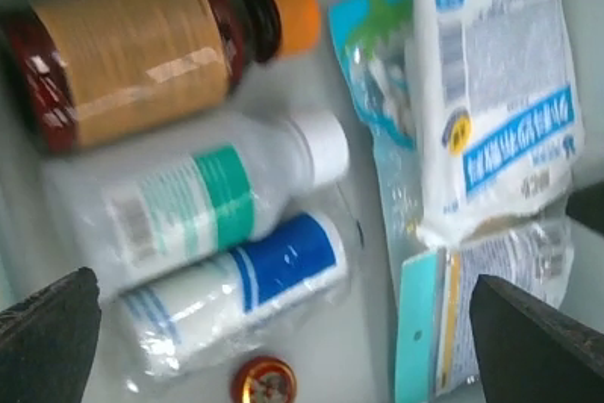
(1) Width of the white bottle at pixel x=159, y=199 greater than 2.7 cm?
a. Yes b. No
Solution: a
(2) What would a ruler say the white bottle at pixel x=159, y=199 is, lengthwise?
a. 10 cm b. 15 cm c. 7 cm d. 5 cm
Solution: a
